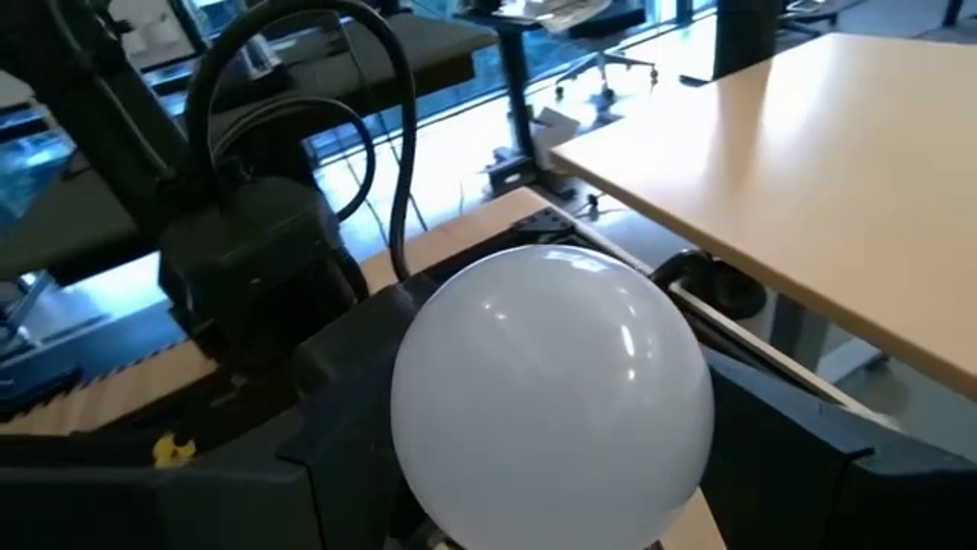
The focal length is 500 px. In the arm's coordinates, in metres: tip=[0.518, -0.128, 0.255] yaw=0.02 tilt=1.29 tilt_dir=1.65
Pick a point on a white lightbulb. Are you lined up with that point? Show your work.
White lightbulb: pixel (551, 381)
Spot straight below the gripper: (545, 359)
Gap right in the image ≈ 0.002 m
Gap up in the image ≈ -0.026 m
Image right, in the arm's axes = (cos(yaw), sin(yaw)) = (cos(0.02), sin(0.02)) = (1.000, 0.020)
Image up, in the arm's axes = (-sin(yaw), cos(yaw)) = (-0.020, 1.000)
Move = gap right × image right + gap up × image up = 0.002 × (1.000, 0.020) + (-0.026) × (-0.020, 1.000) = (0.003, -0.026) m
New position = tip + move = (0.518, -0.128) + (0.003, -0.026) = (0.521, -0.154) m
Length of the move = √(0.003² + (-0.026)²) = 0.026 m
Lined up (within 0.02 m)? 0.026 ≥ 0.02, so no
